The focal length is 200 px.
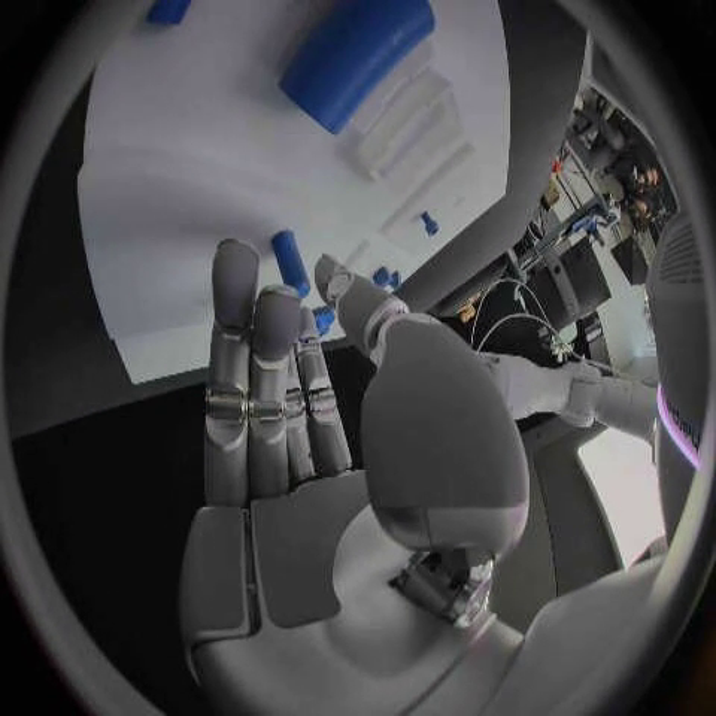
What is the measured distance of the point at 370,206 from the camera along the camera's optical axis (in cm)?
15.0

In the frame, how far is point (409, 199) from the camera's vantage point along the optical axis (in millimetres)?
160

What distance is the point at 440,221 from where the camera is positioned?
0.21 m

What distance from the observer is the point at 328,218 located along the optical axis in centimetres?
14.2

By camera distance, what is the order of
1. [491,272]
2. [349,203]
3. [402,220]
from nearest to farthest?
[349,203]
[402,220]
[491,272]

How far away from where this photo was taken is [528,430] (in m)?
2.00

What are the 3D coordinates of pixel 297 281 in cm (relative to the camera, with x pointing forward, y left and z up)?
(11.2, 3.2, 3.6)

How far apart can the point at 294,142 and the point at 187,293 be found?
114 millimetres

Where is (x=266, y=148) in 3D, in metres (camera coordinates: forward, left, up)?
(0.076, 0.044, 0.086)

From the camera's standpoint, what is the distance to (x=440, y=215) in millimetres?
196

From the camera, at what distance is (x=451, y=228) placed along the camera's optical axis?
24.0cm

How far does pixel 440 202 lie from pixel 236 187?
0.19m

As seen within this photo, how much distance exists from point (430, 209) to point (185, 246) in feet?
0.71

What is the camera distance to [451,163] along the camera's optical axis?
133 mm

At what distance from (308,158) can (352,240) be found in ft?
0.30

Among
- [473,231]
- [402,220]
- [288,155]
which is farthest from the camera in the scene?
[473,231]

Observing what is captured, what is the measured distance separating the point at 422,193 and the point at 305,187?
0.365 feet

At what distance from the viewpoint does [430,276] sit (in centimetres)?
39.8

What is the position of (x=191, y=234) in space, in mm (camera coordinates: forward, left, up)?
(87, 95, 58)

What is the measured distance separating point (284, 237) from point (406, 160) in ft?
0.34

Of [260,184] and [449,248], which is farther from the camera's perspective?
[449,248]

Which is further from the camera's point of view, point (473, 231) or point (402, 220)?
point (473, 231)

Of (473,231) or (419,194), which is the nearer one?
(419,194)
